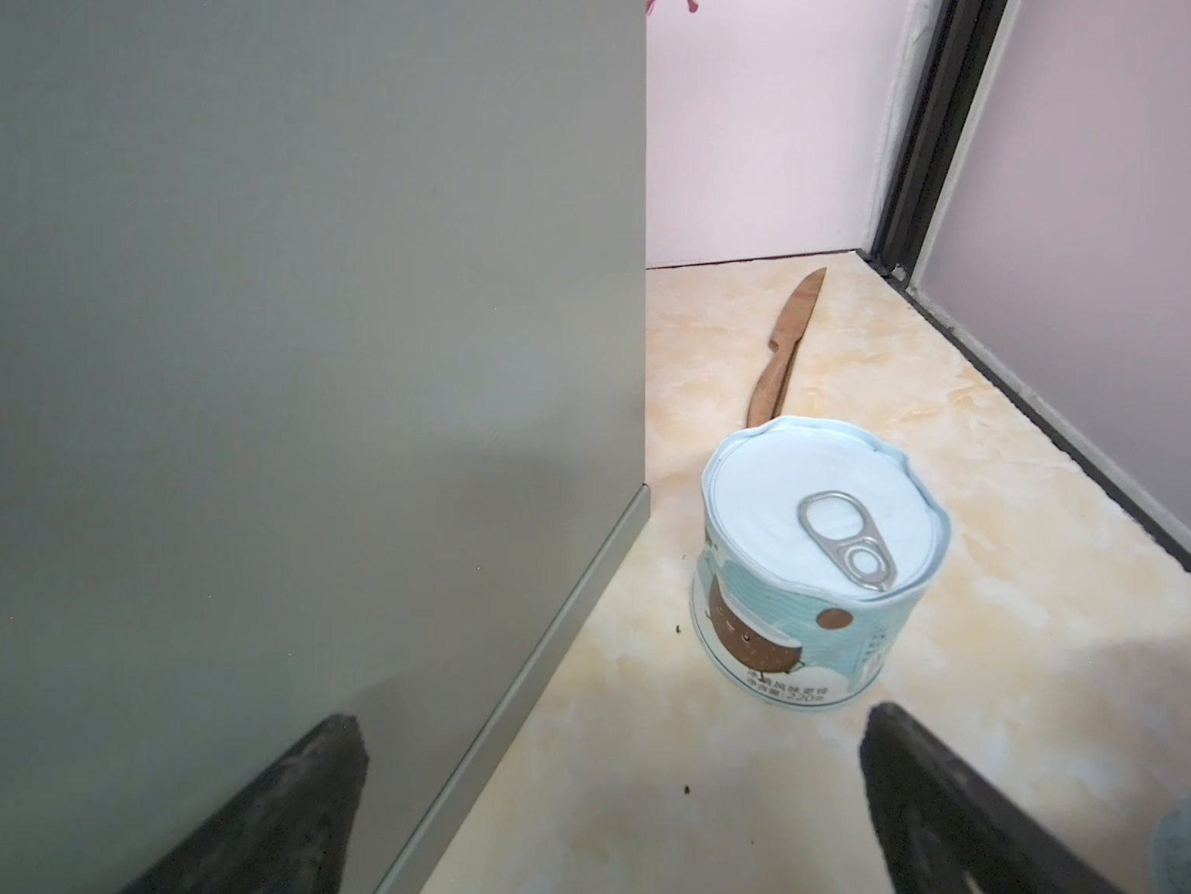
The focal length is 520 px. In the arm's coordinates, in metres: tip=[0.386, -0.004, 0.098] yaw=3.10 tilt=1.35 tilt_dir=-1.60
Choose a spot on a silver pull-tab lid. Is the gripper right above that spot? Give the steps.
Silver pull-tab lid: at (860, 554)
Where the gripper would land: (621, 876)
Gap right in the image: about 0.074 m
Gap up in the image: about 0.056 m
Image right, in the arm's axes = (cos(yaw), sin(yaw)) = (cos(3.10), sin(3.10)) = (-0.999, 0.042)
Image up, in the arm's axes = (-sin(yaw), cos(yaw)) = (-0.042, -0.999)
Move = gap right * image right + gap up * image up = 0.074 * (-0.999, 0.042) + 0.056 * (-0.042, -0.999) = (-0.076, -0.053) m
Goal = tip + move = (0.386, -0.004) + (-0.076, -0.053) = (0.310, -0.057) m
Distance to move = sqrt((-0.076)^2 + (-0.053)^2) = 0.093 m
Lined up (within 0.02 m)? 0.093 >= 0.02, so no
